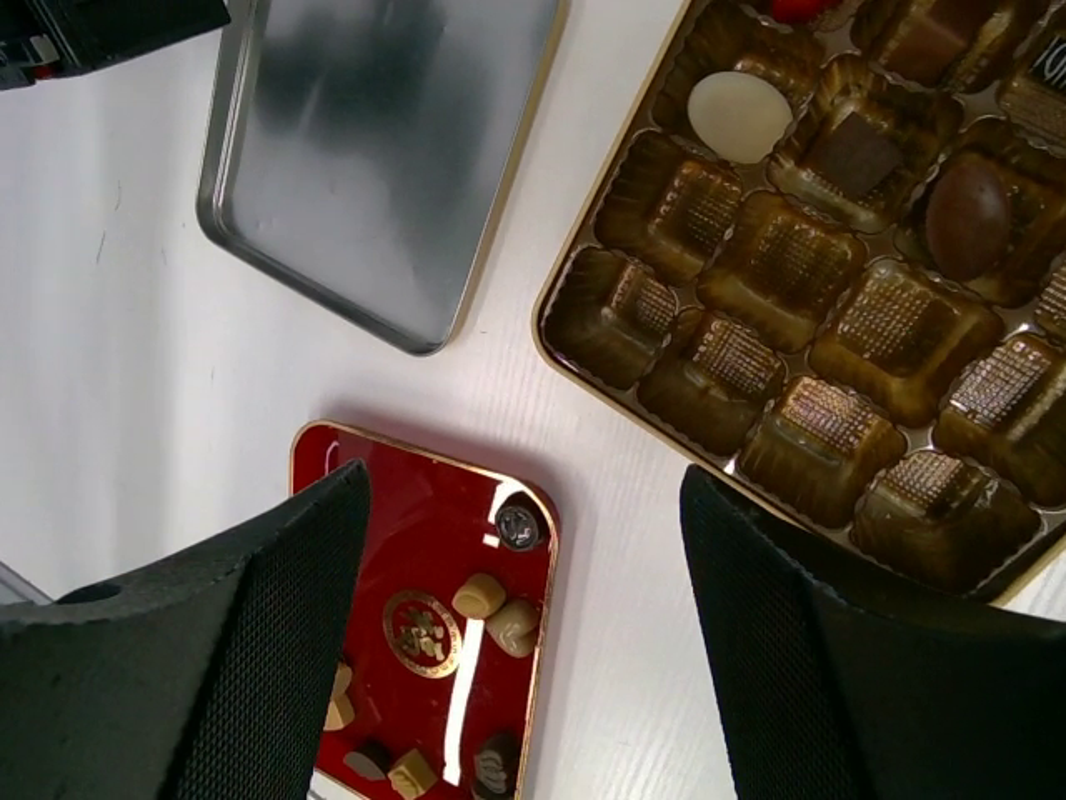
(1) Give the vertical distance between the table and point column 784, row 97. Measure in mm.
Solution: 36 millimeters.
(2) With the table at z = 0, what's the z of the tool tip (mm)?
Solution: 150 millimeters.
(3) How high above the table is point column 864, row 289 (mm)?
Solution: 25 millimeters.
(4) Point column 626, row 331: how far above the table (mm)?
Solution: 29 millimeters.
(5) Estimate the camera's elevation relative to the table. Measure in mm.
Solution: 276 millimeters.
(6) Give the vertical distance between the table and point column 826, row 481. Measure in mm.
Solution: 27 millimeters.
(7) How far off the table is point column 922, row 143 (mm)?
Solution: 42 millimeters.
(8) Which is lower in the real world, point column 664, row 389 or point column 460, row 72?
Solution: Point column 460, row 72.
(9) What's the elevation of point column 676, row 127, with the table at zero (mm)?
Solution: 46 millimeters.
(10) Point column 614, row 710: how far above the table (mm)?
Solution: 0 millimeters.
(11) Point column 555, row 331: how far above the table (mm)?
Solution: 48 millimeters.
